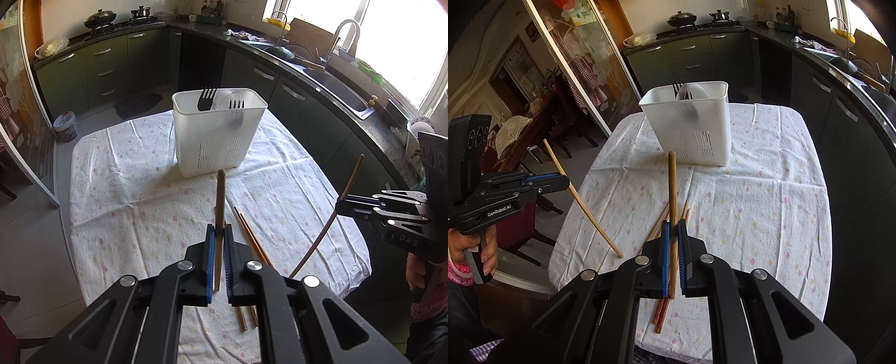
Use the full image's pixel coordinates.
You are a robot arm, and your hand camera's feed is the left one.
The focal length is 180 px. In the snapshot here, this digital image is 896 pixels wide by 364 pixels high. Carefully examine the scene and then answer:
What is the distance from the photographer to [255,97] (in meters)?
0.29

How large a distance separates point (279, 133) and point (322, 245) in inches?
12.73

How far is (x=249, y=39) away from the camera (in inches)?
35.88

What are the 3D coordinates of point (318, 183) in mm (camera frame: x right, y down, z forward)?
(238, 2, 418)

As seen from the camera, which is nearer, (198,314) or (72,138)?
(198,314)

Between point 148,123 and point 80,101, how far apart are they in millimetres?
1524

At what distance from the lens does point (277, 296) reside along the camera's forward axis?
6.0cm

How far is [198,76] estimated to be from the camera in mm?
1234

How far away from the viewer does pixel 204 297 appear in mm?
65

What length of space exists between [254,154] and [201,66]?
1.07m

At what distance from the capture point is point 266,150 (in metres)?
0.44

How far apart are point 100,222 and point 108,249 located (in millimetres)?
53

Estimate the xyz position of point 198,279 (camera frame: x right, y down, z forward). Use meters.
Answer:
(-0.011, 0.044, 0.074)

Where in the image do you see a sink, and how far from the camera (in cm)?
[339,88], 82.3 cm

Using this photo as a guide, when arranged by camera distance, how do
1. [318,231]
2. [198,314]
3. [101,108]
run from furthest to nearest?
[101,108], [318,231], [198,314]

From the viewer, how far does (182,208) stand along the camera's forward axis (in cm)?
32.0

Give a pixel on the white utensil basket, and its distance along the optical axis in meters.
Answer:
(217, 148), 0.314 meters

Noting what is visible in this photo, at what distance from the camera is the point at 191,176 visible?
35.7 centimetres

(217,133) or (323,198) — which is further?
(323,198)

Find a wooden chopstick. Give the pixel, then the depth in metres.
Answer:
(219, 199), 0.133 metres
